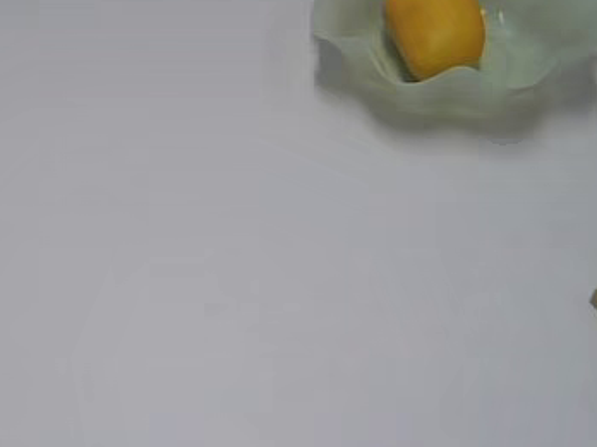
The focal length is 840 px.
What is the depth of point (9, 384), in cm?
42.1
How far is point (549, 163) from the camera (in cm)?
53.6
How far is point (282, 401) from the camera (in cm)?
41.5
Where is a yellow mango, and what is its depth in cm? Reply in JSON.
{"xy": [433, 5], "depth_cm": 56.3}
